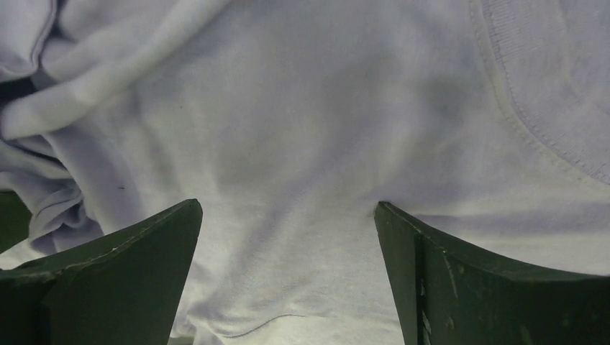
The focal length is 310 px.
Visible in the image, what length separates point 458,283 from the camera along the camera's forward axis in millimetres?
74

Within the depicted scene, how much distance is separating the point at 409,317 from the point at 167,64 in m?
0.149

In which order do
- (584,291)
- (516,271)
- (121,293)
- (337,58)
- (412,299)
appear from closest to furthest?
(584,291), (516,271), (121,293), (412,299), (337,58)

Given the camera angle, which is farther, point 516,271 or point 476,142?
point 476,142

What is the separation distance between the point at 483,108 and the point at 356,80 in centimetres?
5.2

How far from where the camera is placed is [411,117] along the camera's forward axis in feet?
0.426

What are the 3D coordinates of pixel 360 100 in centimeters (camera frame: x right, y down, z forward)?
(2.5, -3.0, 13.1)

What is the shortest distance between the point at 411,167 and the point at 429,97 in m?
0.031

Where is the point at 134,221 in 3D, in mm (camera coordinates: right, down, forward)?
(-100, 30, 183)

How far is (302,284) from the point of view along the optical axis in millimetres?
176

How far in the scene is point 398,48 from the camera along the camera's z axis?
0.400 feet

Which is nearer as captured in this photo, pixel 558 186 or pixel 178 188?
pixel 558 186

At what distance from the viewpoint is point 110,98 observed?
0.156 metres

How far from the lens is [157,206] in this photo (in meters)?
0.179

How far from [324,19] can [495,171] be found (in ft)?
0.318

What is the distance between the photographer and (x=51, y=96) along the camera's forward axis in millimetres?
155

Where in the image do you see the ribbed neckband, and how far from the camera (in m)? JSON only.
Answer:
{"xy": [503, 65], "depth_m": 0.116}

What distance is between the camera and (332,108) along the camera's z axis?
135 mm
